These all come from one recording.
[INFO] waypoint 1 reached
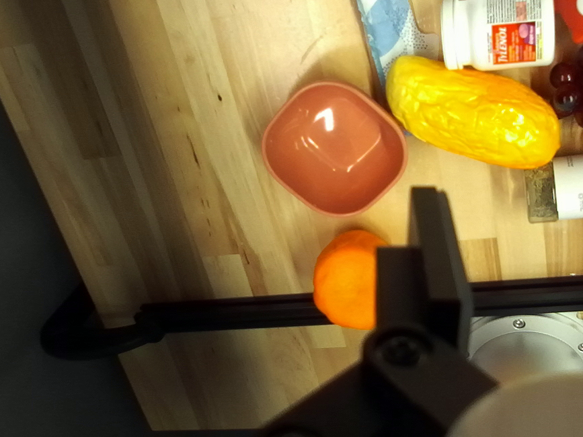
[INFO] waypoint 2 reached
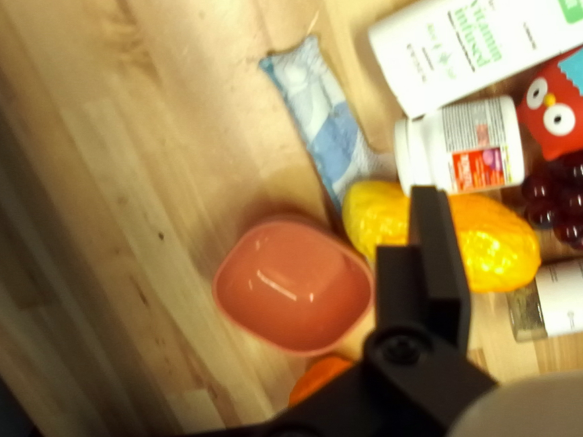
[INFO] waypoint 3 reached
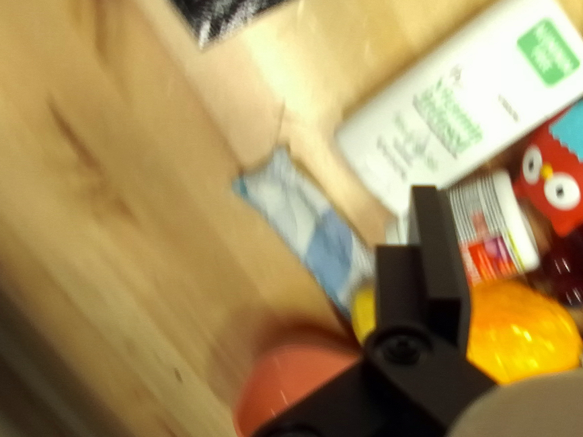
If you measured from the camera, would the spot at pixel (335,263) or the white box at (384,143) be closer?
The white box at (384,143)
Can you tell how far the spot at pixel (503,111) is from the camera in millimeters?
309 mm
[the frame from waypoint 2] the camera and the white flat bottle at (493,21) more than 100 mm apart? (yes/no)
Yes
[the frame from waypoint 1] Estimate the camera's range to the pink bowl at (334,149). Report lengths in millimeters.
520 mm
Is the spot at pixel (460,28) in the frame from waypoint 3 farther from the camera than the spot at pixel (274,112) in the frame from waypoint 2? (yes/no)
No
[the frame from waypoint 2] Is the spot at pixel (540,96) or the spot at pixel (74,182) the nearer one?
The spot at pixel (540,96)
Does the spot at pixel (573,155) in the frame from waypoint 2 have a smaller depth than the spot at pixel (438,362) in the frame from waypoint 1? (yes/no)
No
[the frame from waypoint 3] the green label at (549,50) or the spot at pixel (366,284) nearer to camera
The green label at (549,50)
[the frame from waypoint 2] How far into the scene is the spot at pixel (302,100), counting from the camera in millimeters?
402 mm
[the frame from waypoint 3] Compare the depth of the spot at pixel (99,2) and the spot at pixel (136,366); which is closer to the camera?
The spot at pixel (99,2)
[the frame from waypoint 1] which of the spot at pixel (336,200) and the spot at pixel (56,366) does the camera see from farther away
The spot at pixel (56,366)
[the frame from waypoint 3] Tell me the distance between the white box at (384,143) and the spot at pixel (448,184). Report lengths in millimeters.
39 mm
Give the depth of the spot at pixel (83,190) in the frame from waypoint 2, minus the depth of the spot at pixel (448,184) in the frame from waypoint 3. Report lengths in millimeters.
138 mm
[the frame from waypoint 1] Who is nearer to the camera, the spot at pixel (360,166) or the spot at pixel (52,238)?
The spot at pixel (360,166)
